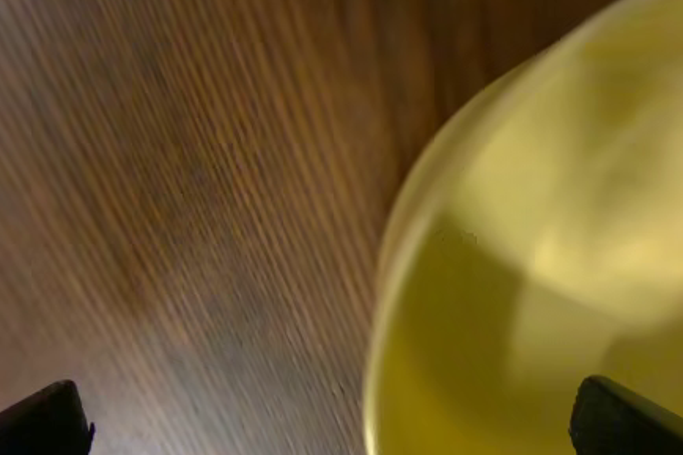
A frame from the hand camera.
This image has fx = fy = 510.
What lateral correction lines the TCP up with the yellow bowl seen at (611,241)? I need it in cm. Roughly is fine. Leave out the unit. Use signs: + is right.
6
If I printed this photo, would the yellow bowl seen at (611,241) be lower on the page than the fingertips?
no
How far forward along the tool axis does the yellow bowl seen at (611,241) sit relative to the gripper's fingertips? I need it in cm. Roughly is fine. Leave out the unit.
3
